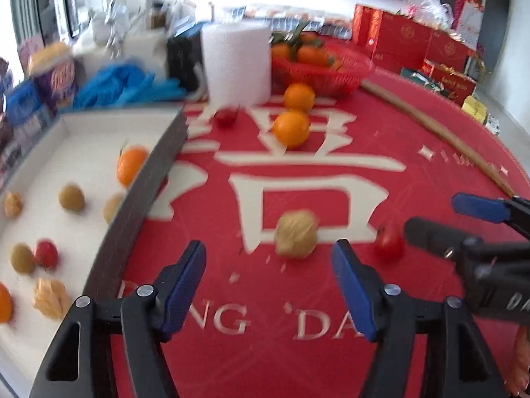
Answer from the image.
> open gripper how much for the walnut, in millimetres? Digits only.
27
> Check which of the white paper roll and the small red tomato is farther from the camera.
white paper roll
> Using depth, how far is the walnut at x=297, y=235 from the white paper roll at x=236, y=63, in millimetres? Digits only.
194
